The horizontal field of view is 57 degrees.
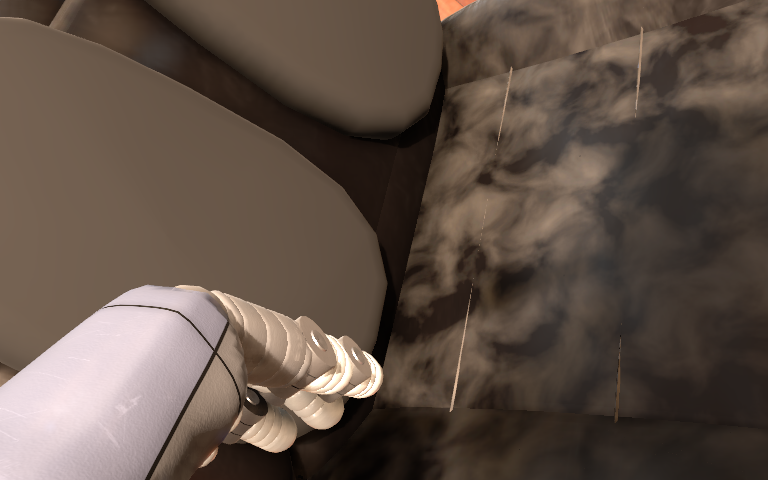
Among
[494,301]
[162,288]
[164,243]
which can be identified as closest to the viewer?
[162,288]

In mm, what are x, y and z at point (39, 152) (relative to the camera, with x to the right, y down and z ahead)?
(-186, -47, 379)

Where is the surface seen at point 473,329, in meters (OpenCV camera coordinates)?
(0.068, 0.068, 0.532)

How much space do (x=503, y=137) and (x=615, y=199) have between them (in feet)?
0.44

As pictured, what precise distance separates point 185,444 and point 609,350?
1.309 feet

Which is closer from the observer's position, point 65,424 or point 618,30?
point 65,424

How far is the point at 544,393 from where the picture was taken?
473 mm

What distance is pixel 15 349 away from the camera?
0.36m

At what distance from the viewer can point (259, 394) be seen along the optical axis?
0.720 feet

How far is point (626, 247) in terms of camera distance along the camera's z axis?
49.0 centimetres

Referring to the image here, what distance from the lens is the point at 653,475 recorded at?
39.1cm

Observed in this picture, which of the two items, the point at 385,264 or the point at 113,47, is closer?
the point at 113,47

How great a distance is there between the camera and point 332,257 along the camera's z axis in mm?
490

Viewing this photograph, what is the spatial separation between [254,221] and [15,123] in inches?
5.74

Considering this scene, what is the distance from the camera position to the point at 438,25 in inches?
24.94

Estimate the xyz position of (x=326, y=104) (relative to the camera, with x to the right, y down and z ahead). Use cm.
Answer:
(-4.4, -10.4, 54.0)

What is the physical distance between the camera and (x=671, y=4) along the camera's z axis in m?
0.58

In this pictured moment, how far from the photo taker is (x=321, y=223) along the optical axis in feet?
1.61

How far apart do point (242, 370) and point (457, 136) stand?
547 mm

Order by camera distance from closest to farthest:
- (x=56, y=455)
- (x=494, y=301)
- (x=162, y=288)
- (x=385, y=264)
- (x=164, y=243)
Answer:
(x=56, y=455) < (x=162, y=288) < (x=164, y=243) < (x=494, y=301) < (x=385, y=264)

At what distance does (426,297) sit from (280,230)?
161 mm

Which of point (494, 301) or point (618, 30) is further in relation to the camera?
point (618, 30)

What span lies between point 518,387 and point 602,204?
0.489 feet
